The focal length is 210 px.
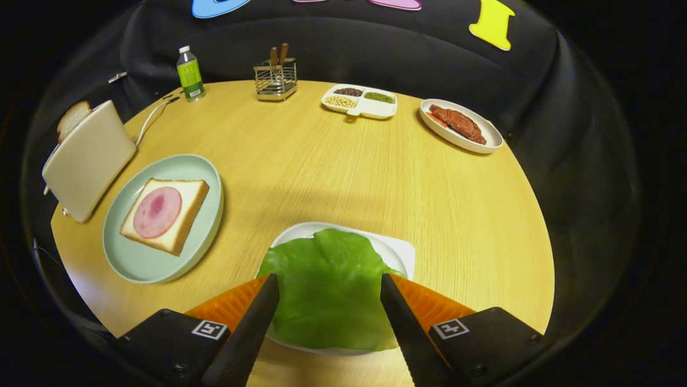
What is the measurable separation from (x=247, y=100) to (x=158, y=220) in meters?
0.40

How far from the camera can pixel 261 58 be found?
1.668 ft

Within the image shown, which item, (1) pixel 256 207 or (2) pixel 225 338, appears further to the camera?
(1) pixel 256 207

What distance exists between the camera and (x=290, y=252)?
0.16 m

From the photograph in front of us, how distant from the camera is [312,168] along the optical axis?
281 millimetres

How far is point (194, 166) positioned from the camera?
0.797 ft

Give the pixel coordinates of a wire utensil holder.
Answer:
(276, 77)

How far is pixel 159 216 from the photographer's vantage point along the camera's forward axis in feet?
0.58

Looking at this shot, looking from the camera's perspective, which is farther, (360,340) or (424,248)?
(424,248)

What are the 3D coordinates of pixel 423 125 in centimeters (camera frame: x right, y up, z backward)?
(16.7, 16.2, -39.8)

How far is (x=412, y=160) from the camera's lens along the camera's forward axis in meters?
0.31

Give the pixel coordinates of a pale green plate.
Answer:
(129,260)

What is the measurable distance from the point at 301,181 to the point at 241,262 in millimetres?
134

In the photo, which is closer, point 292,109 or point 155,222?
point 155,222

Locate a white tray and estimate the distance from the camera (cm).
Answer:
(399,251), 18.4 cm

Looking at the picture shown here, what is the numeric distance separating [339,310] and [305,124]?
1.110 ft

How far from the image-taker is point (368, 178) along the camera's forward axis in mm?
274

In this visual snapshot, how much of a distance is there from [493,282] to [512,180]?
0.25 meters

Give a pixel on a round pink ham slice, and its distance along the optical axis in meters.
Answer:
(157, 211), 0.182 meters

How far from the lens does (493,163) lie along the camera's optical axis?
1.112 ft

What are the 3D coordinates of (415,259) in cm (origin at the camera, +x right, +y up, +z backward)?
(7.5, -7.7, -19.9)

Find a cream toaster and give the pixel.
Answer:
(86, 158)

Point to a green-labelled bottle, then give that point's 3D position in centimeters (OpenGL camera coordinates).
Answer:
[191, 73], at (-41.5, 38.8, -37.2)
